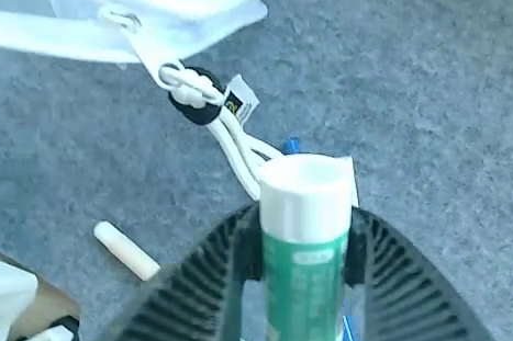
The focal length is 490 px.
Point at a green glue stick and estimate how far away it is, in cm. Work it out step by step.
Position in the image: (303, 288)
Endpoints: (264, 269), (343, 269)
Size in pixels = 343 − 264 = 79 px
True size ≈ 1.9 cm
Distance = focal length × true size ÷ size in pixels = 490 × 1.9 ÷ 79 = 11.8 cm
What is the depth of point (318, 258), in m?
0.113
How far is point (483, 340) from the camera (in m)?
0.083
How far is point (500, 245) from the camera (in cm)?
30.4
